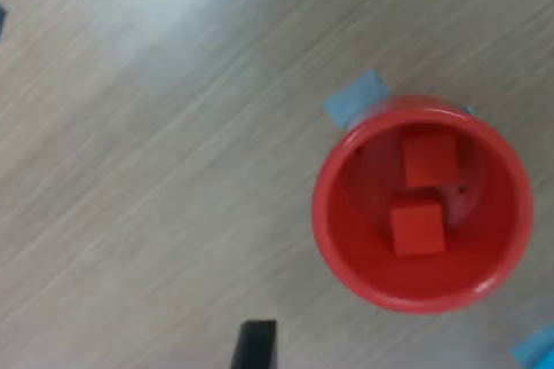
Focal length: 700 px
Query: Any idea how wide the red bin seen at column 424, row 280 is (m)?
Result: 0.094 m
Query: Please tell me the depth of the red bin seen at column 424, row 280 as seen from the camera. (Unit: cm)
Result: 33.6 cm
